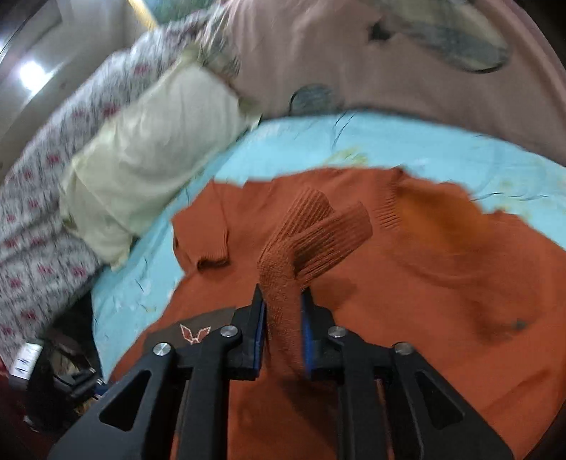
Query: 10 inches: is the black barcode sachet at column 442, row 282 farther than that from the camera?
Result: I don't see any black barcode sachet in this image.
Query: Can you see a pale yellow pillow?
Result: yes
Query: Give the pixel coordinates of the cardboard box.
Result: There isn't a cardboard box in this view.
